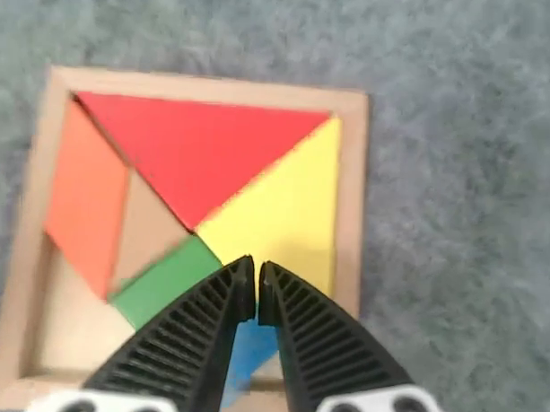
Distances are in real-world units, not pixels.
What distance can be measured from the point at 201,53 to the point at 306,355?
0.129 m

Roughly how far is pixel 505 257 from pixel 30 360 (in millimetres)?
181

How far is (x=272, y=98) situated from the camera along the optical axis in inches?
6.25

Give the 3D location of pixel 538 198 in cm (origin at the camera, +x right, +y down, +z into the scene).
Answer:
(10.5, -0.3, 16.3)

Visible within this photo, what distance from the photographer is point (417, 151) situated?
16.4 cm

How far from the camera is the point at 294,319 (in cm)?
10.4

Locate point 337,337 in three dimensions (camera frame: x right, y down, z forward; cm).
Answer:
(1.4, 3.0, 9.4)

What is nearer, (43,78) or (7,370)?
(7,370)

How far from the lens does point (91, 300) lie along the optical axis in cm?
15.1

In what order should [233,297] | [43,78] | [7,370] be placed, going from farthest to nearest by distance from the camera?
[43,78] > [7,370] > [233,297]

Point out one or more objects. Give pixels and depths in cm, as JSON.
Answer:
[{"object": "yellow triangle", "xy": [279, 216], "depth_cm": 15.0}]

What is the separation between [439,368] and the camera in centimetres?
15.2

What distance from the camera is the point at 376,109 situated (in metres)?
0.167

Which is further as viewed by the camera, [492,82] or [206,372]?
[492,82]

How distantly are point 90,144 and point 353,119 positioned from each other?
3.94 inches

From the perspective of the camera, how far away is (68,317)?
0.491 ft

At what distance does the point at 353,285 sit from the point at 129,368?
86mm

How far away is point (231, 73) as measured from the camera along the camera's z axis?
167mm
